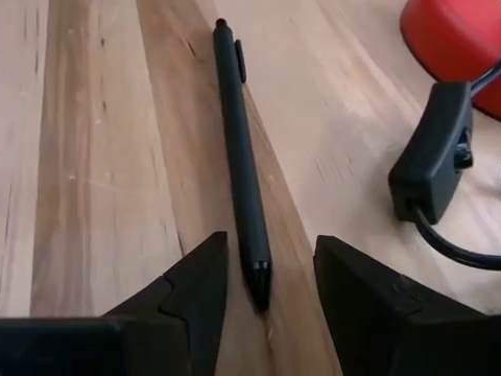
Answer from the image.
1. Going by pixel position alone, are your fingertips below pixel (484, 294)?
no
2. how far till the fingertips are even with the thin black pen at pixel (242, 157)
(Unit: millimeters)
26 mm
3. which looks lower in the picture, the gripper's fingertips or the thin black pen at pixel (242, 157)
the gripper's fingertips
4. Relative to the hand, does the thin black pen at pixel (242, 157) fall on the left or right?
left
